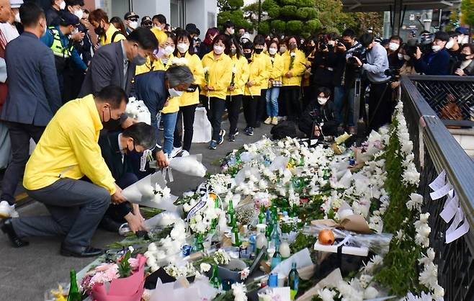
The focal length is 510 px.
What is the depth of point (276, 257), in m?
3.621
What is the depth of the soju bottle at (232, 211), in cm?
472.7
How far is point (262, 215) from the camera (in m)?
4.473
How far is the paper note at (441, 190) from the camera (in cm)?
259.4
